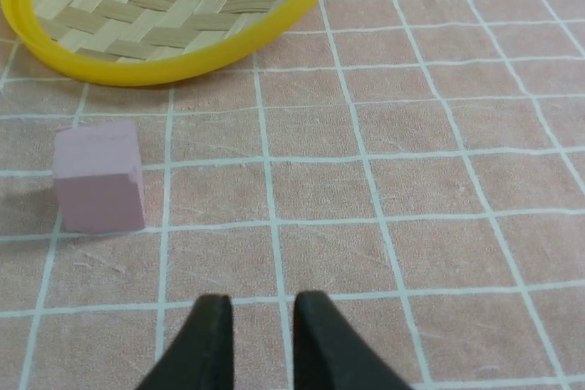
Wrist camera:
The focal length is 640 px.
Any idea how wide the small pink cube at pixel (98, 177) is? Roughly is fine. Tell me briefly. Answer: 4 centimetres, roughly.
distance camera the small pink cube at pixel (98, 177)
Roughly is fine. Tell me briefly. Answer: Depth: 26 centimetres.
